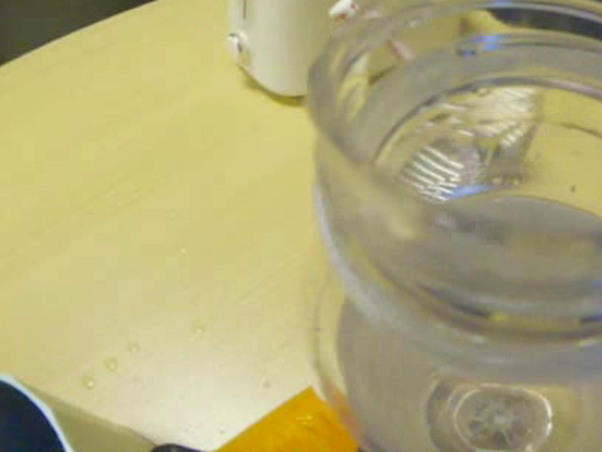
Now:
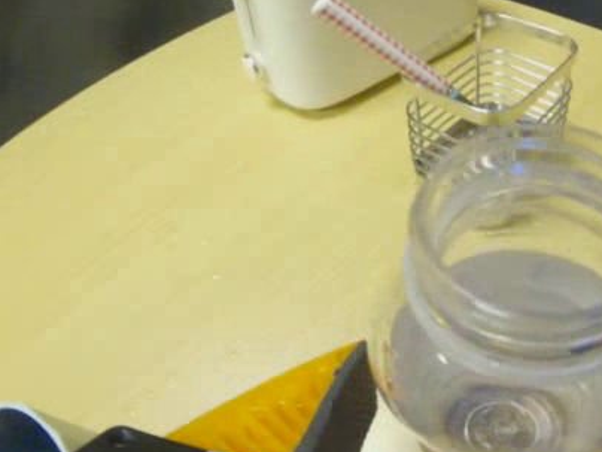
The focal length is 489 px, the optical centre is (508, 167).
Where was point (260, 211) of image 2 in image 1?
[227, 190]
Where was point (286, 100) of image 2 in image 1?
[263, 83]
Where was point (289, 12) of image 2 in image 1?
[284, 1]
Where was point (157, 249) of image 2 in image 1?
[121, 216]
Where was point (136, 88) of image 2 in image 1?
[109, 49]
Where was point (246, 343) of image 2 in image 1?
[208, 317]
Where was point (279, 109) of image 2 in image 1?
[253, 90]
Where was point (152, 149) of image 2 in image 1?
[121, 115]
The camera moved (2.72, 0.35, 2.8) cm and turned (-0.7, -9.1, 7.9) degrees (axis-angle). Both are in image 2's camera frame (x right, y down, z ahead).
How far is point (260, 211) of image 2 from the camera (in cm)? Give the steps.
Match in image 1: (227, 190)
Lens distortion: too large to triangulate
Depth by eye ≈ 30.5 cm
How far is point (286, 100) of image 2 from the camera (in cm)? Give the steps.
Match in image 1: (263, 83)
Lens distortion: too large to triangulate
Depth by eye ≈ 37.7 cm
